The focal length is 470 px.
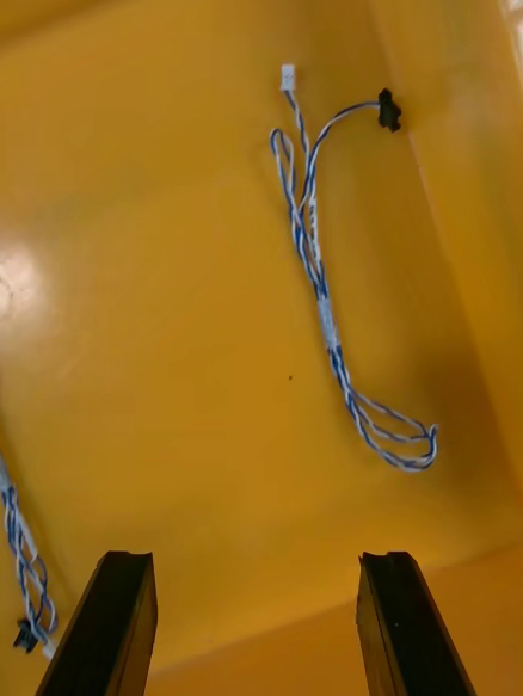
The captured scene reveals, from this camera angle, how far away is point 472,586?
8.01 inches

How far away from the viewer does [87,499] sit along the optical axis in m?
0.201

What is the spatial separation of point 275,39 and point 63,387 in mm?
157

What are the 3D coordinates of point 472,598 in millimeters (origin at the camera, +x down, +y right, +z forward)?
(105, 88, 199)

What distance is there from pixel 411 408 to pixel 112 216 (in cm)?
14.4

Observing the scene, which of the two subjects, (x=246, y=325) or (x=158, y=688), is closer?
(x=246, y=325)

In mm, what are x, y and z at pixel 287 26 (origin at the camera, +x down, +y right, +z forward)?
(-118, 9, 169)

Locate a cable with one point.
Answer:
[324, 301]

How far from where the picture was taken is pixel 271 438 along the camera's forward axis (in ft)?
0.652

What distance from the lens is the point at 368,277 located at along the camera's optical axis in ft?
0.617

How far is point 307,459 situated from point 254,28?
0.169 meters

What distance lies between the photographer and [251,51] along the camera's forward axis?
0.560 ft

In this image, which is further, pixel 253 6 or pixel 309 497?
pixel 309 497

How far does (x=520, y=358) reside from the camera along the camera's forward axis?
6.78 inches

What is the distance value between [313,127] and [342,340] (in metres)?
0.083

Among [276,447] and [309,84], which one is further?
[276,447]

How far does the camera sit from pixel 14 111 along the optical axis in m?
0.172

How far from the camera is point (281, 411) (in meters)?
0.197
